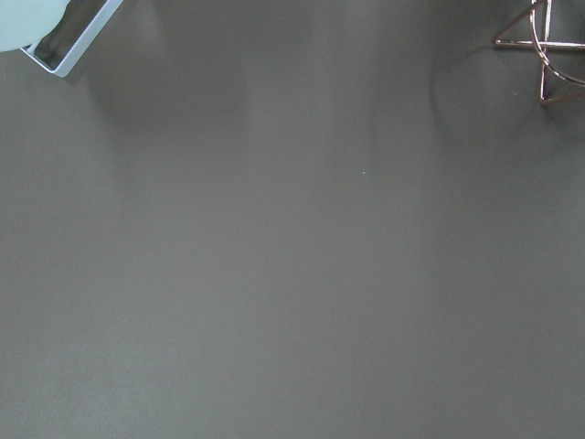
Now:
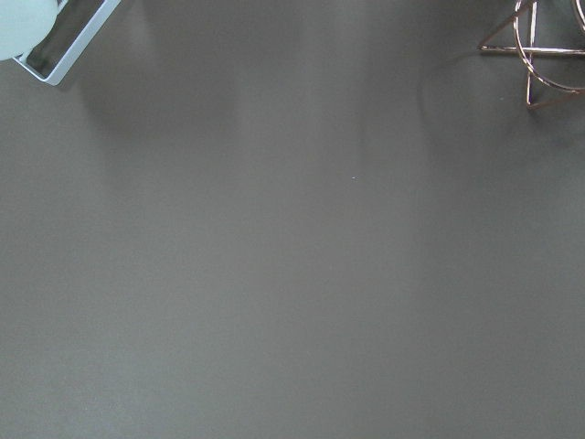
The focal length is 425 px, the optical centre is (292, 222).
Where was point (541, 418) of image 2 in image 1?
[550, 417]
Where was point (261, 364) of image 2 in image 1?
[269, 360]
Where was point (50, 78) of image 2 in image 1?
[58, 70]
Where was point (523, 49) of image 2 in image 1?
[539, 43]
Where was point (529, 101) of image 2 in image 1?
[543, 97]
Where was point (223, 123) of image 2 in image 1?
[232, 116]
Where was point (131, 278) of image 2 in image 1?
[138, 272]
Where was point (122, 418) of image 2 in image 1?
[129, 412]
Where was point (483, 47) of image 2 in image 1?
[497, 41]
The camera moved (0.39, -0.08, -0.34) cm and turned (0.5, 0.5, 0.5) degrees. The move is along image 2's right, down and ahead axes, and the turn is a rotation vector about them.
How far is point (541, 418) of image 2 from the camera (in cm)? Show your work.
In image 1: (550, 417)
Lens distortion: small
With the camera's turn undone = (550, 417) rotated by (-0.5, -0.5, -0.5) degrees = (548, 418)
Shift in x = 548 − 541 = 7 px, too small to triangulate
Depth ≈ 35.6 cm
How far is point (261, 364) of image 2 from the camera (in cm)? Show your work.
In image 1: (269, 360)
Lens distortion: small
With the camera's turn undone = (269, 360) rotated by (-0.5, -0.5, -0.5) degrees = (266, 364)
Shift in x = 266 − 261 = 5 px, too small to triangulate
Depth ≈ 34.9 cm
